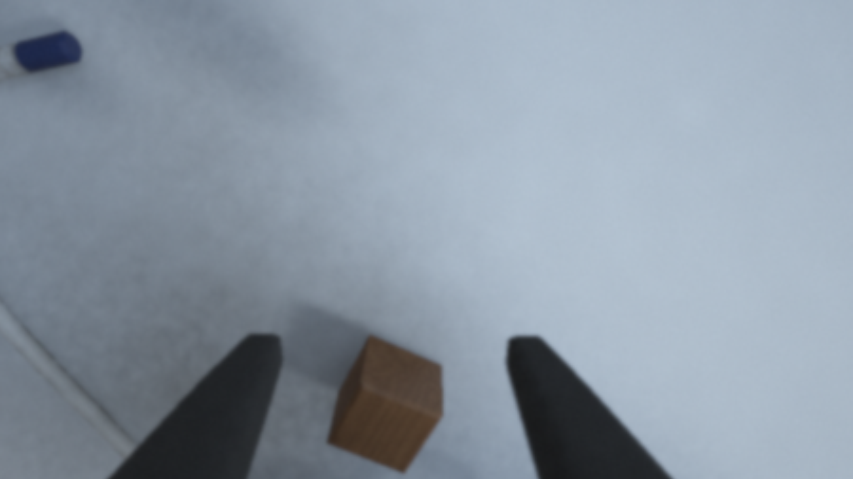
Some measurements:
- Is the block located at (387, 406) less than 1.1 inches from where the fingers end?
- No
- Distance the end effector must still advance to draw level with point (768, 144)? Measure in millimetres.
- 57 millimetres
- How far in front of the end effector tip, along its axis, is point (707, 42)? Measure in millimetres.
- 58 millimetres
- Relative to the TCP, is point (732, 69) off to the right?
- Yes
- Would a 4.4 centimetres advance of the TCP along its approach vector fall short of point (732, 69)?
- Yes
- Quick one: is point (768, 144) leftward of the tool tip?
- No
